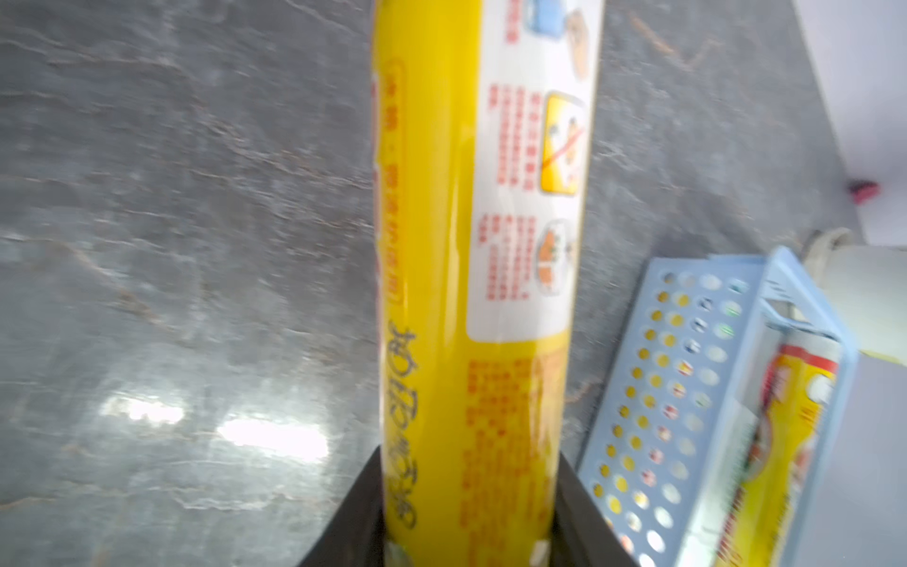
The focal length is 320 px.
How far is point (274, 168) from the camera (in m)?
0.144
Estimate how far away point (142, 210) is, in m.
0.124
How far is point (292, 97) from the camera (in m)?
0.144
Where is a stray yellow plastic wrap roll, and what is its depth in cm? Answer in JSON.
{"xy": [483, 72], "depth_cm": 4.9}
